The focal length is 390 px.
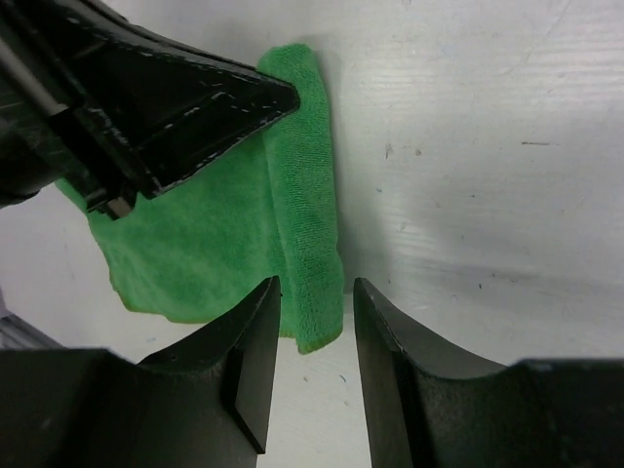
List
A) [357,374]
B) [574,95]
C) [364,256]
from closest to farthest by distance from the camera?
[574,95]
[364,256]
[357,374]

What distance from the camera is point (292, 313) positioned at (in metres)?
0.21

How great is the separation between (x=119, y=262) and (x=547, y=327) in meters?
0.30

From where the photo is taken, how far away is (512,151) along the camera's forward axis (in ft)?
0.52

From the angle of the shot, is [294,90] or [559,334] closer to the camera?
[559,334]

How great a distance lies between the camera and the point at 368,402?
0.359ft

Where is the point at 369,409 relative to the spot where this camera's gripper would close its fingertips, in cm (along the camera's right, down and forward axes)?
(1.5, 3.0, -4.2)

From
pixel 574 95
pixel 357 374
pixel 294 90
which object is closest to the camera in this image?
pixel 574 95

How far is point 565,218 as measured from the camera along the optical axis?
155 millimetres

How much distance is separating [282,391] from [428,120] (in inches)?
8.19

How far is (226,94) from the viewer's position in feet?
0.58

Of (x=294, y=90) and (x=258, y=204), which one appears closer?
(x=294, y=90)

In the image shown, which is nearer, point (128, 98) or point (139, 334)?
point (128, 98)

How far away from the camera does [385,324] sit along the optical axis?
96mm

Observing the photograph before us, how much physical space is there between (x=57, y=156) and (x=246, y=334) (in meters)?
0.12

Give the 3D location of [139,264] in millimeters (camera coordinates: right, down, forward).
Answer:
(-138, 19, 293)

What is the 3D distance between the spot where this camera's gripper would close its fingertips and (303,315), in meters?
0.04

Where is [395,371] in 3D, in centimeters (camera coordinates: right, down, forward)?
(1.3, 2.3, 6.8)

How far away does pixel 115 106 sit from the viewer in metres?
0.16

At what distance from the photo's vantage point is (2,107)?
0.13m

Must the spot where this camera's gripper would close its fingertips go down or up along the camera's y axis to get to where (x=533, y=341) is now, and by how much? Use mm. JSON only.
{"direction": "down", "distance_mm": 28}

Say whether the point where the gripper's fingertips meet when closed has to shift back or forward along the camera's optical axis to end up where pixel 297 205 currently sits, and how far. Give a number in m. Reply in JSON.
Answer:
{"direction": "forward", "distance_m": 0.042}

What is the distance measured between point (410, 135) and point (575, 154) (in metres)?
0.07

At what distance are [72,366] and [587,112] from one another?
175mm

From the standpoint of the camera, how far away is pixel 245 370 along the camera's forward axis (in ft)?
0.26

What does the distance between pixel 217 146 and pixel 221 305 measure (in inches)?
4.59

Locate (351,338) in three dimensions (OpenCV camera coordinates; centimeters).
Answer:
(1.9, 5.9, 23.0)
